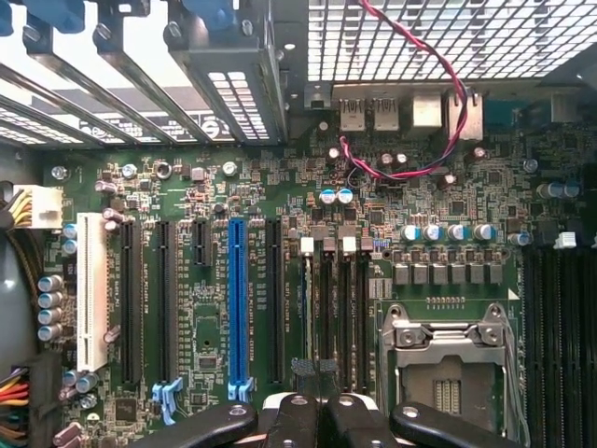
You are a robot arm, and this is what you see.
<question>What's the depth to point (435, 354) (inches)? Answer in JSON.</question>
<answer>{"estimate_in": 7.9}</answer>
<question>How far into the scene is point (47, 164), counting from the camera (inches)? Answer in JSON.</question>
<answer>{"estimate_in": 8.5}</answer>
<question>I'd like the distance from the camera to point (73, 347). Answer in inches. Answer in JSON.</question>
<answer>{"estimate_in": 8.3}</answer>
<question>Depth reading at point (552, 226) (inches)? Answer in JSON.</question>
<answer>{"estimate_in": 8.1}</answer>
